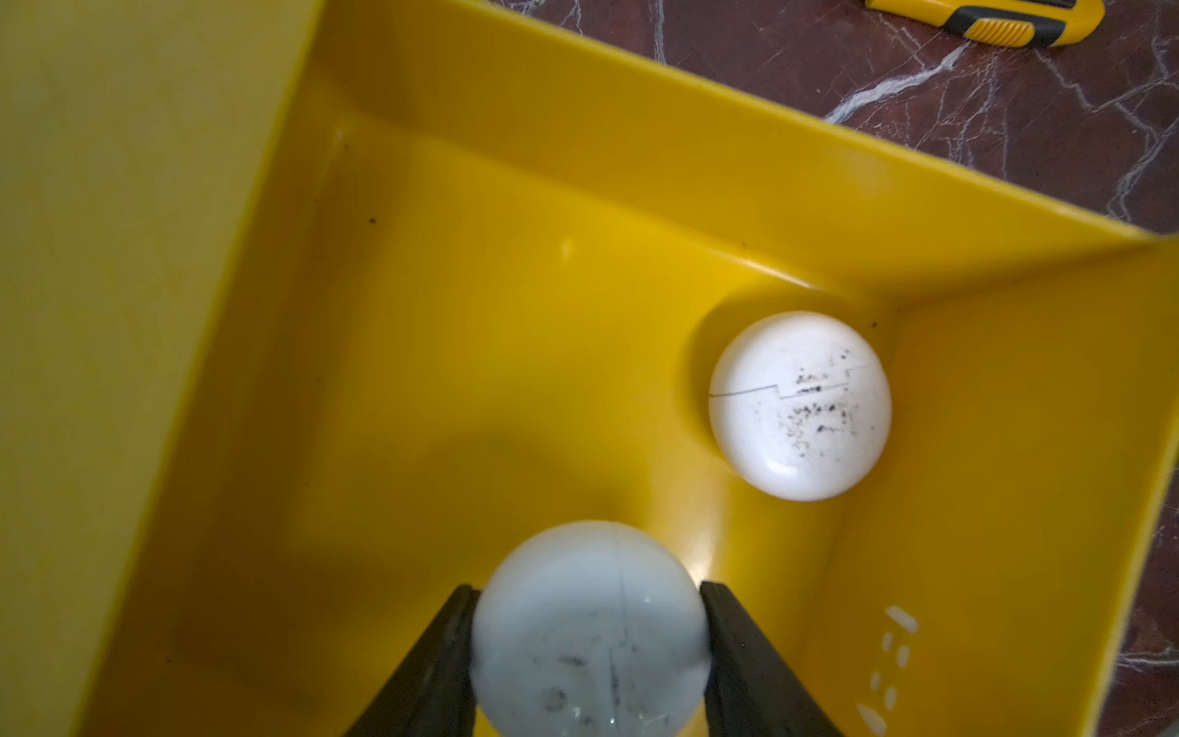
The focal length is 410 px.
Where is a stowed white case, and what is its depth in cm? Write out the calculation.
Position in the image: (799, 405)
Edges: (718, 444), (884, 370)
Size in pixels = sqrt((884 - 718)^2 + (444 - 370)^2) = 182 px
True size: about 4.7 cm
Distance from the camera = focal length * true size / size in pixels = 410 * 4.7 / 182 = 10.6 cm
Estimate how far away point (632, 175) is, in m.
0.112
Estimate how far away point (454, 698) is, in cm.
7.7
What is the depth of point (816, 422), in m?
0.108
